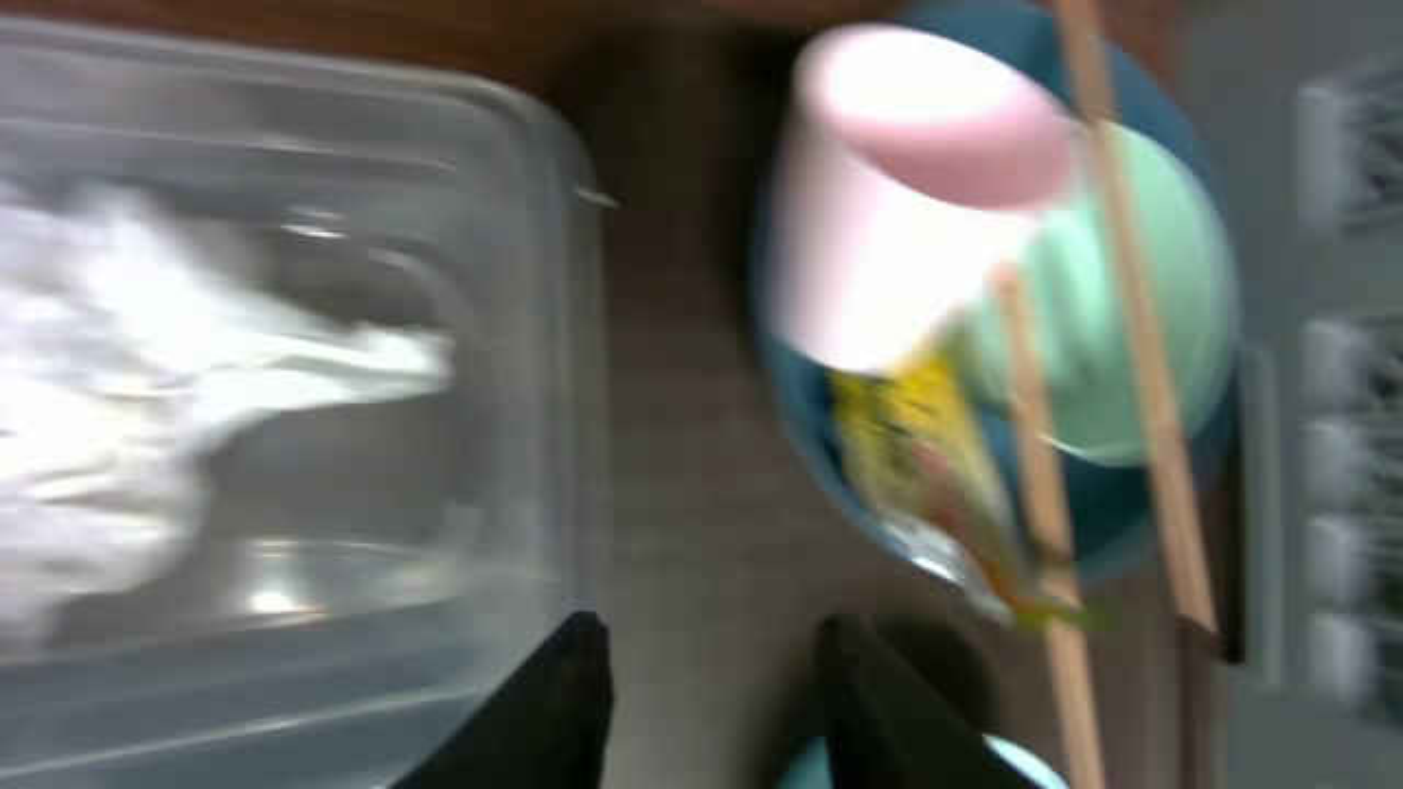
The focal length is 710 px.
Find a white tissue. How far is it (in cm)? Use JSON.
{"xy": [158, 353], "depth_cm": 16.8}
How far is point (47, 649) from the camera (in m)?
0.185
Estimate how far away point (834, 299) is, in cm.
20.5
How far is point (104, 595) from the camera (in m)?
0.189
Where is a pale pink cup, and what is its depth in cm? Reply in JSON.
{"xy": [928, 156], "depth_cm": 18.6}
